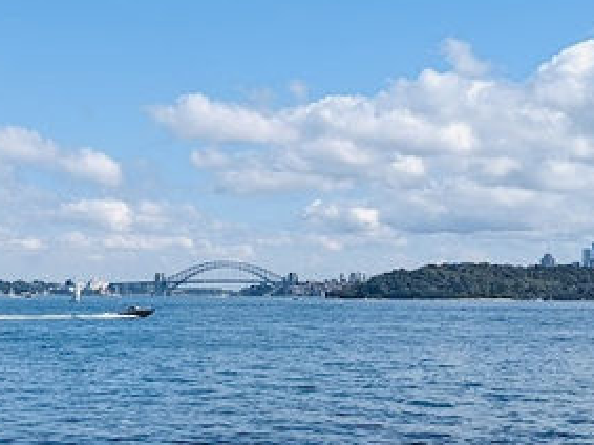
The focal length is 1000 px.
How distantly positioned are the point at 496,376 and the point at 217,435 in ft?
134

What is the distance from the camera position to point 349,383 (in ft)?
244

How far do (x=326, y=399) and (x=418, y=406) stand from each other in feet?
18.9

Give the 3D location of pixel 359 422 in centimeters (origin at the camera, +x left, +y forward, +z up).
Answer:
(-311, 5160, -1019)

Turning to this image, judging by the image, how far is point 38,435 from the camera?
44971 mm

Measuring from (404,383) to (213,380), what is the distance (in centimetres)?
1397

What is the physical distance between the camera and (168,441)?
43.9 m

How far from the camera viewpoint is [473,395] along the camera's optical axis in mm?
67201

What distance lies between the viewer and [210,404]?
59140 mm

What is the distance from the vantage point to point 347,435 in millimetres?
46910

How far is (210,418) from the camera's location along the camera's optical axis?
52256 mm

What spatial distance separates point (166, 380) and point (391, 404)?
20.2m

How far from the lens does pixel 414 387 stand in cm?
7198

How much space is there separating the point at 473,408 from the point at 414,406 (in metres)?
3.27

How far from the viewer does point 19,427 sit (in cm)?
4764

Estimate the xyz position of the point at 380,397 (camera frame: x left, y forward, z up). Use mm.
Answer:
(-5182, 64542, -11111)

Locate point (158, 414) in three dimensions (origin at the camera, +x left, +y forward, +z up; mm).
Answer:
(7489, 53817, -10457)
